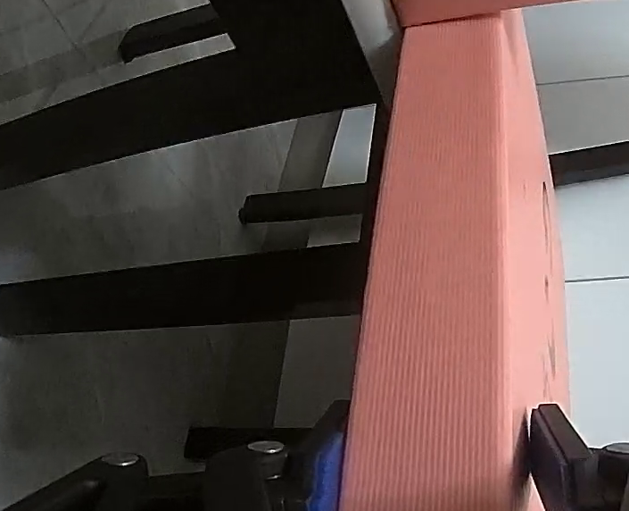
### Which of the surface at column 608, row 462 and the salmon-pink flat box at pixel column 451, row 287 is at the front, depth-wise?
surface at column 608, row 462

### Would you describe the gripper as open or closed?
Partly open, with an object between its fingers

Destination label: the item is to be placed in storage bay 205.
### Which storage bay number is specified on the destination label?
The label specifies storage bay 205.

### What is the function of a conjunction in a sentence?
A conjunction joins words, phrases or clauses together.

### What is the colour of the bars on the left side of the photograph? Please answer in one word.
Black

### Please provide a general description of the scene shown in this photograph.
A long, salmon-pink object with a finely ribbed surface stands between the dark fingers of a gripper at the bottom of the view. To its left are several black bars in front of a grey surface, and pale panels are visible to its right.

